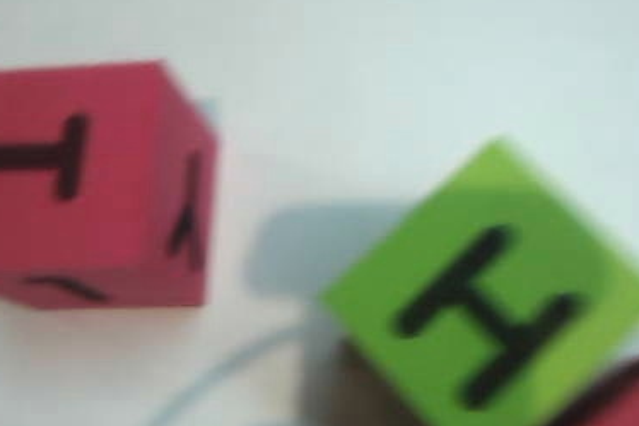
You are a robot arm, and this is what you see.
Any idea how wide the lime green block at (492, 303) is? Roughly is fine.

52 mm

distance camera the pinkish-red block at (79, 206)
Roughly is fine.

178 mm

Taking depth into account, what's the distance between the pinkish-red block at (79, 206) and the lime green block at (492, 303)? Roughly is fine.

95 mm

